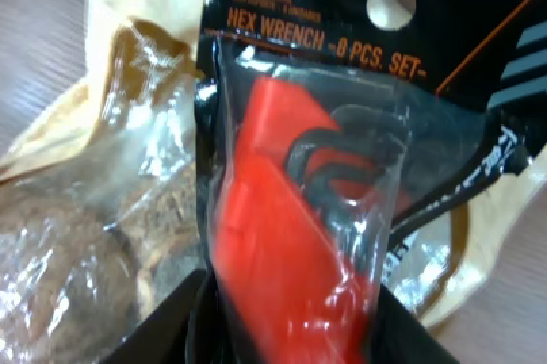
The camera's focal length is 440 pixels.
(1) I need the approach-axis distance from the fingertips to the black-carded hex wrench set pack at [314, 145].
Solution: 0.008m.
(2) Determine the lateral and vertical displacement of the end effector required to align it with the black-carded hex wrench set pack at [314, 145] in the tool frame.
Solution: Right 0.007m and up 0.031m.
